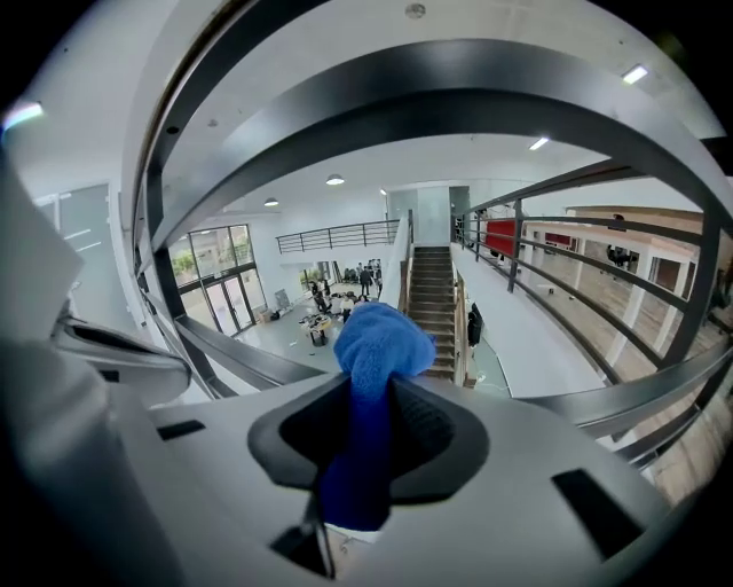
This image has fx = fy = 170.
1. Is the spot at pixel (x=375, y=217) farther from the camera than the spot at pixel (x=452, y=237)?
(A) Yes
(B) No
(A)
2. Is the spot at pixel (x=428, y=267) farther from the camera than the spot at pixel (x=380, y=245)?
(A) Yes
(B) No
(B)
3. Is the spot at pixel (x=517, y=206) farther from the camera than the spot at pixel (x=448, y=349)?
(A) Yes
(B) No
(B)
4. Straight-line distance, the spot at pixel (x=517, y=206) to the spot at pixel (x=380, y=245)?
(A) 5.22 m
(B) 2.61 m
(A)
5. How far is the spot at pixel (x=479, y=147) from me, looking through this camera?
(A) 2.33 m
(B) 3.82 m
(B)
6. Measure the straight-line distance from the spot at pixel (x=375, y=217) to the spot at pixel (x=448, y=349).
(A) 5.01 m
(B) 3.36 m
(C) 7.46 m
(A)
